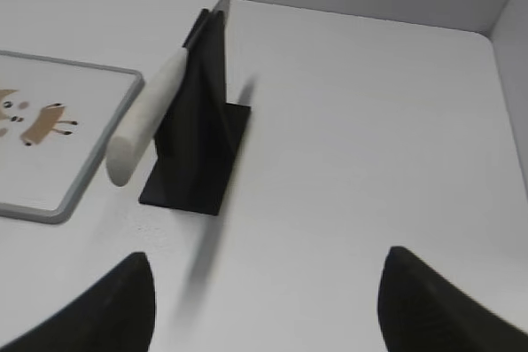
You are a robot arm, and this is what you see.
end effector tip to the handle near (148, 110) distance (millimeters) = 203
